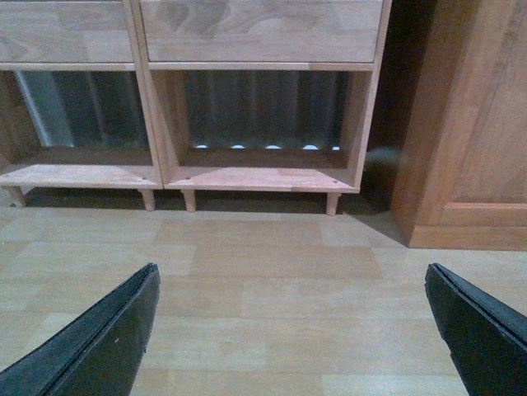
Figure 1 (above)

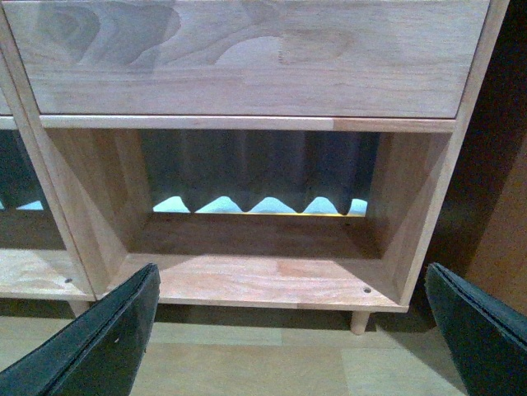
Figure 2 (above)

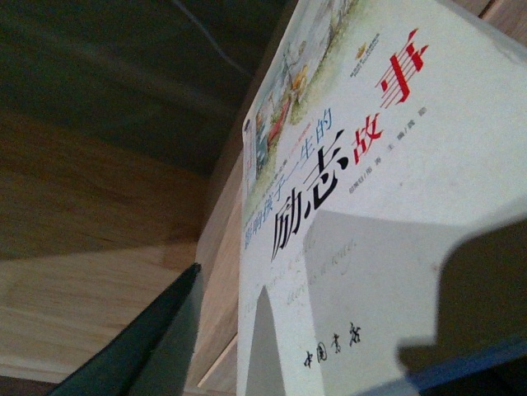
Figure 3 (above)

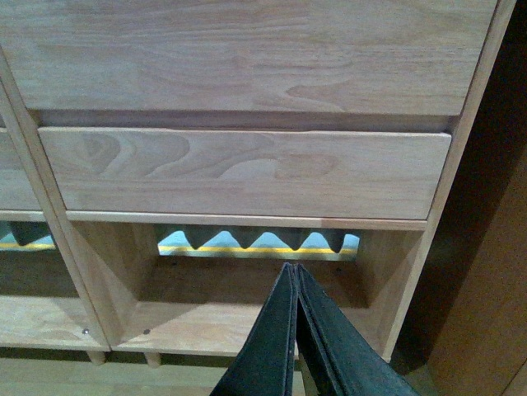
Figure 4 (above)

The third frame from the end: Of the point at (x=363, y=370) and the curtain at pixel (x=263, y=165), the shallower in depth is the point at (x=363, y=370).
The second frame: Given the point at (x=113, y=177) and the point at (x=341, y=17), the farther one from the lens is the point at (x=113, y=177).
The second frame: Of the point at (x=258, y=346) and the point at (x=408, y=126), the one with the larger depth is the point at (x=258, y=346).
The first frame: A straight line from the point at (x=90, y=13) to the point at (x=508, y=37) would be 37.2in long.
